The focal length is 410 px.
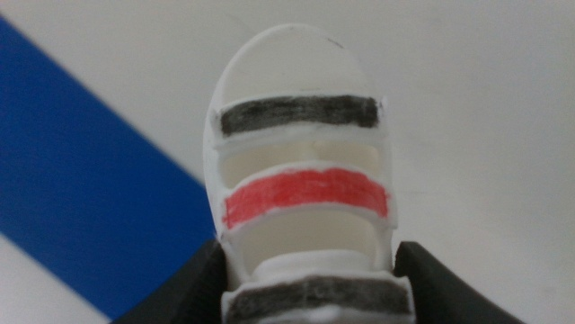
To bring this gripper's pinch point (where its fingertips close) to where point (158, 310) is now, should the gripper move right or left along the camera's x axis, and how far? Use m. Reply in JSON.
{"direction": "left", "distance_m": 0.031}

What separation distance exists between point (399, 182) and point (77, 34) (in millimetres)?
207

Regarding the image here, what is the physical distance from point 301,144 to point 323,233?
2.5 centimetres

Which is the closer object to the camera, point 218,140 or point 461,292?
point 461,292

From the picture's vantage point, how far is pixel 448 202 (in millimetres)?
249

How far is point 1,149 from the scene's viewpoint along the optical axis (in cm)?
23.3

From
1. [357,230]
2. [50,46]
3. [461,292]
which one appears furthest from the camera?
[50,46]

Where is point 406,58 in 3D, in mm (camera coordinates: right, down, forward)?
(72, -63, 248)

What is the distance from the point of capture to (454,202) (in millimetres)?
249

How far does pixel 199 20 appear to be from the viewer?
0.770 feet

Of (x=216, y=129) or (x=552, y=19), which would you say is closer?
(x=216, y=129)

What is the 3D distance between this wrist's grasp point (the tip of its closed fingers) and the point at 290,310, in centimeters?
2.9

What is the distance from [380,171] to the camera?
0.249 m

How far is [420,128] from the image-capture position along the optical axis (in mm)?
249

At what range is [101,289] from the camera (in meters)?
0.240

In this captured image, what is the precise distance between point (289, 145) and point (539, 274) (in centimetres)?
21.6

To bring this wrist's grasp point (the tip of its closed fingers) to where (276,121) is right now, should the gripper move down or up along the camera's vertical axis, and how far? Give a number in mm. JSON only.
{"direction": "up", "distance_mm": 43}

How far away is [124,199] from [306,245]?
0.544 ft

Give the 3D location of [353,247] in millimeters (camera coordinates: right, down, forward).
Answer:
(18, 24, 111)

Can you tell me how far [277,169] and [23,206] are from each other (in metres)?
0.196

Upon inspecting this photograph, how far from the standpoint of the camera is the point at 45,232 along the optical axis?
236 mm

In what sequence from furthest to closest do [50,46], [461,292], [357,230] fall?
[50,46] > [357,230] > [461,292]

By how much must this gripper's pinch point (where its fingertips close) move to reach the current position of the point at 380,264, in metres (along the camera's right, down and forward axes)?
(0.045, 0.026, 0.110)

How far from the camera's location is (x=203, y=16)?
23.5cm

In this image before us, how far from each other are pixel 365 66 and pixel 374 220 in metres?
0.094

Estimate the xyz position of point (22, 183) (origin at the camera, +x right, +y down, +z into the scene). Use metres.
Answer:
(-0.153, 0.013, 0.235)

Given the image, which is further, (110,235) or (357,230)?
(110,235)
